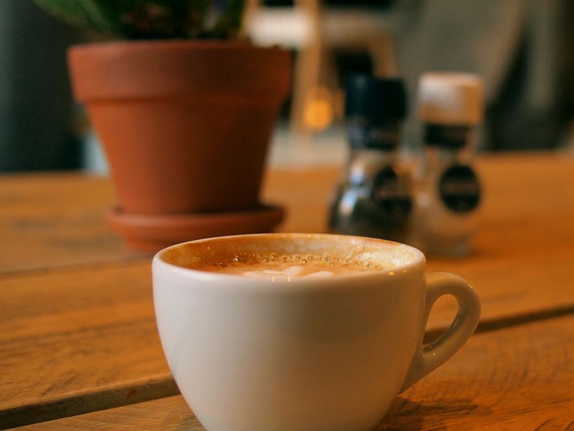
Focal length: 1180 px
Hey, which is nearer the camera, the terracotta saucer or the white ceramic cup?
white ceramic cup
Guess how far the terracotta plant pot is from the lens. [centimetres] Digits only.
65.5
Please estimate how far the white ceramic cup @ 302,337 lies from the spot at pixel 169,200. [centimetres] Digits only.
26.3
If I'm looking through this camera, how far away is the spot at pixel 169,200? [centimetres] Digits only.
66.7
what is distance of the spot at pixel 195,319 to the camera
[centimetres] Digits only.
43.3
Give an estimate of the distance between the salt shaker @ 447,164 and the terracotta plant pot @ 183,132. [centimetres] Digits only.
15.5
